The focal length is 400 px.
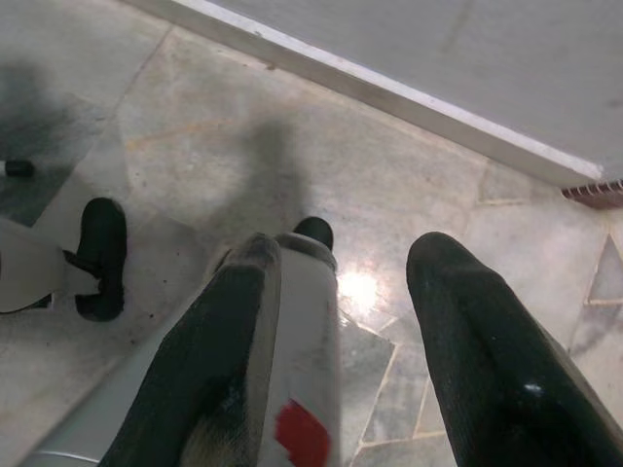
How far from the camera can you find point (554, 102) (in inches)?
17.23

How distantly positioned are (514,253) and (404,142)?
0.827 ft

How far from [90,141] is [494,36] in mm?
608

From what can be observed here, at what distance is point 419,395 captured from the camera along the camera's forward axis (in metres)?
0.630

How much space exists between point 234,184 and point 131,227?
182 millimetres

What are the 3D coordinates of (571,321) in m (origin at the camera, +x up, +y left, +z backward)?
(-0.147, -0.422, -0.633)

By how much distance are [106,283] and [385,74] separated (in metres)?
0.522

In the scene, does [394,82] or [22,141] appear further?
[22,141]

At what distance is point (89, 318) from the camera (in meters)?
0.625

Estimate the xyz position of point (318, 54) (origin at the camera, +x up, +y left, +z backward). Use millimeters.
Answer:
(245, -12, -549)

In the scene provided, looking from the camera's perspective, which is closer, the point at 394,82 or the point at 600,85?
the point at 600,85

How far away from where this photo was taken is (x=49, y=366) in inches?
25.40

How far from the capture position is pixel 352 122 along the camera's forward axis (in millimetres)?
638

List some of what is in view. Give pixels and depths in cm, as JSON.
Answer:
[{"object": "stone floor", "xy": [409, 164], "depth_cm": 63.6}]

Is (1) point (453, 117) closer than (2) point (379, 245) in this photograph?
Yes

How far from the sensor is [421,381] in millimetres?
630

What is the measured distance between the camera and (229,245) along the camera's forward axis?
0.642 meters

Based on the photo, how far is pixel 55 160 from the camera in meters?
0.651
